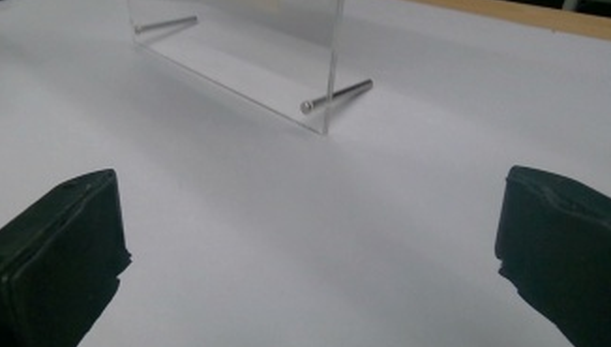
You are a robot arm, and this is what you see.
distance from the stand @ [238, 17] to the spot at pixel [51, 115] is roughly 156 millimetres
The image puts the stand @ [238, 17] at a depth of 273 millimetres.
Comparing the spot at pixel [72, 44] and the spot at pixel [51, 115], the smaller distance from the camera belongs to the spot at pixel [51, 115].
